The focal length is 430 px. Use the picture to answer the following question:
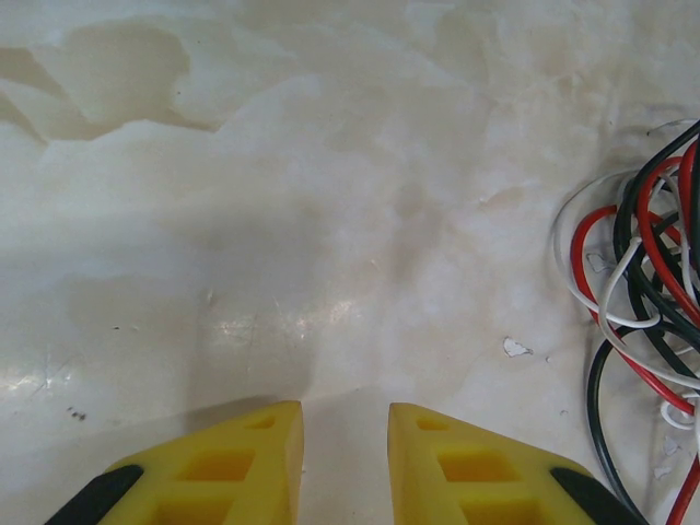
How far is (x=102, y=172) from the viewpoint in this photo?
90mm

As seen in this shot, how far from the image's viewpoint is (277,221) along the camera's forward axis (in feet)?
0.344

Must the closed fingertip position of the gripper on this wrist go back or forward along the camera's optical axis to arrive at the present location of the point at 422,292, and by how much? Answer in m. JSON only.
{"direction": "forward", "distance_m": 0.026}

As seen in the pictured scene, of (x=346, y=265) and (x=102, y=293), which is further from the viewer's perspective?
(x=346, y=265)

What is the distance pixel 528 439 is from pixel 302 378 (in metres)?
0.074

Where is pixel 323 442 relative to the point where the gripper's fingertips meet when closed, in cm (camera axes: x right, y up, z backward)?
(-0.5, -0.7, -0.8)

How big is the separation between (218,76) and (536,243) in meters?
0.108

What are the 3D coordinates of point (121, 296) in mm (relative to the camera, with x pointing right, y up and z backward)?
(-45, -6, -88)

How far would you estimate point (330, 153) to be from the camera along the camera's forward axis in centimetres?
11.4

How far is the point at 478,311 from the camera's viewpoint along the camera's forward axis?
127mm

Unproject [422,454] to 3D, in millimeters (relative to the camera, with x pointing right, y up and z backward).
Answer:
(13, -30, -69)

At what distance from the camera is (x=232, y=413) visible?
94mm

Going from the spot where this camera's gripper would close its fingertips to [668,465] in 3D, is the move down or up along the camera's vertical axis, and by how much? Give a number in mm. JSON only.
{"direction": "down", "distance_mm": 37}

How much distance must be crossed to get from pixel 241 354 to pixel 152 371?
0.73 inches

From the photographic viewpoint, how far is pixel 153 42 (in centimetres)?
9.8

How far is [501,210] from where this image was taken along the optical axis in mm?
137

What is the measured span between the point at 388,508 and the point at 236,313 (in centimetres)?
6.1

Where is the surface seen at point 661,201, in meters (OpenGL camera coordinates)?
(0.129, 0.026, -0.172)

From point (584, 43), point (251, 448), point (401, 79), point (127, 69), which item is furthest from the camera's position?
point (584, 43)

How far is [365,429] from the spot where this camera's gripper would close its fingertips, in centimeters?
1.5

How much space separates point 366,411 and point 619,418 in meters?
0.098

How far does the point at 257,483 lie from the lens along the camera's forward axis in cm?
6.0

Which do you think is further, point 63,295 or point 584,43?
point 584,43

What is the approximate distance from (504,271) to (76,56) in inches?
4.90

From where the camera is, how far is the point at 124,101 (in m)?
0.094

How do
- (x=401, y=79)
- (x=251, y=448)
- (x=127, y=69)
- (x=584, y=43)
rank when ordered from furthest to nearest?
1. (x=584, y=43)
2. (x=401, y=79)
3. (x=127, y=69)
4. (x=251, y=448)

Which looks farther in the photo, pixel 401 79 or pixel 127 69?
pixel 401 79
